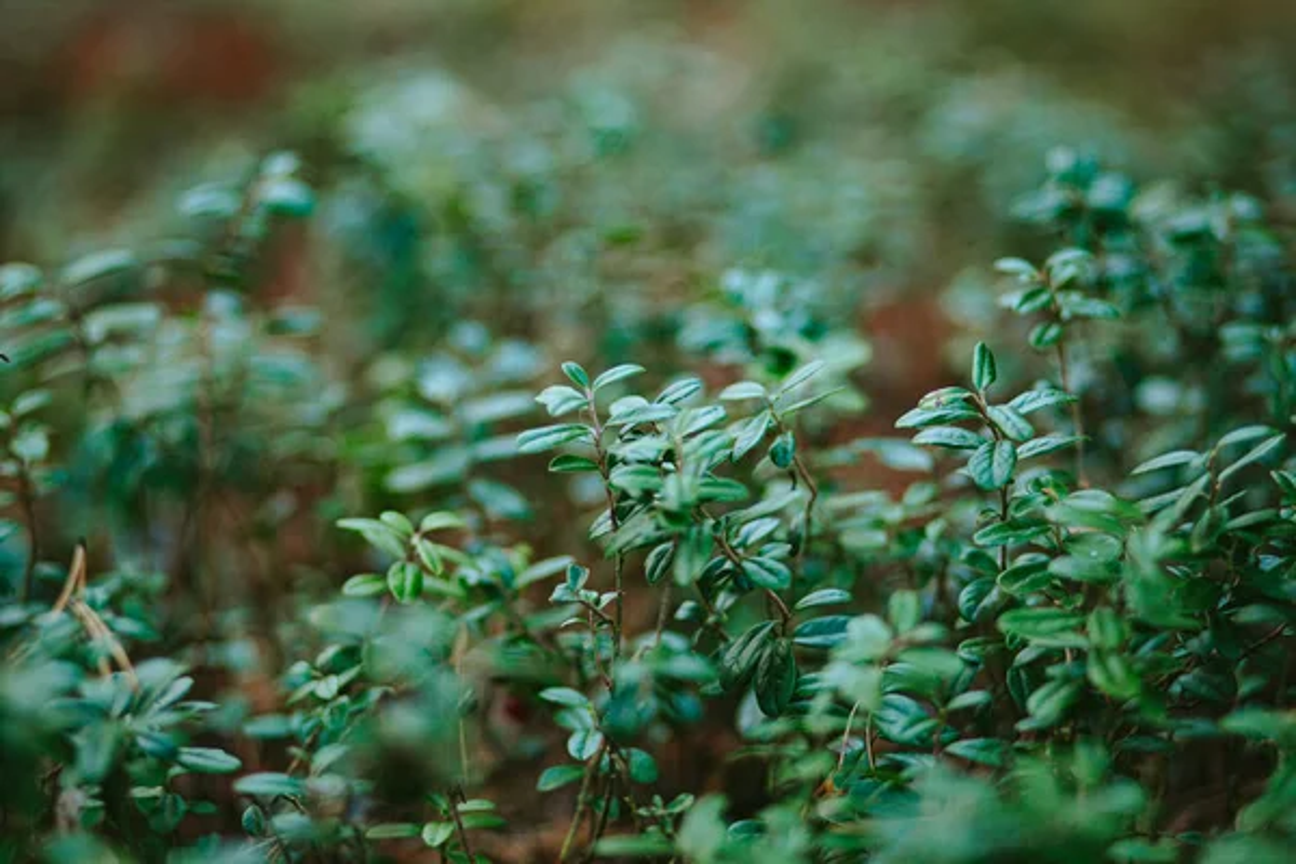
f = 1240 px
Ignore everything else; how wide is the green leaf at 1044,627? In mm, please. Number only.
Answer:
9
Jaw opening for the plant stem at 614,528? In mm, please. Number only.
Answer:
2
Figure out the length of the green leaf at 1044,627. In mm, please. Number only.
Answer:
21
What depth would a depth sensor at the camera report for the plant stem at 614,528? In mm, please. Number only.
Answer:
334
